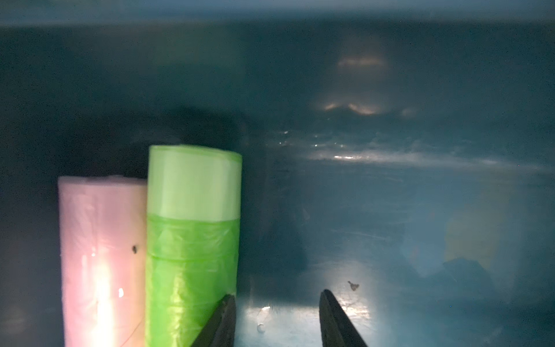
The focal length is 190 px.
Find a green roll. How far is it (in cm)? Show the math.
Location: (193, 204)
Edge pixels: (147, 245), (237, 248)
Apparent size = √((237 − 147)² + (248 − 245)²) = 90 px
True size ≈ 3.8 cm
Distance from the camera = focal length × true size ÷ apparent size = 190 × 3.8 ÷ 90 = 8.0 cm
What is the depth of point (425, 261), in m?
0.112
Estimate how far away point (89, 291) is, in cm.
8.6
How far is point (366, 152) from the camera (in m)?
0.107
